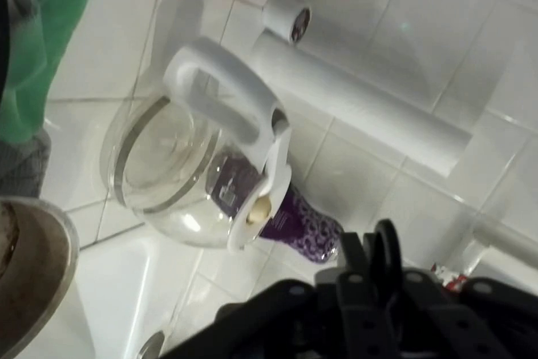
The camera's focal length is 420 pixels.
the white handle seen at [201, 56] end-to-end length = 10.8cm.
the white handle seen at [201, 56] z distance from camera = 34.2cm.
the white handle seen at [201, 56] real width = 5.5cm.
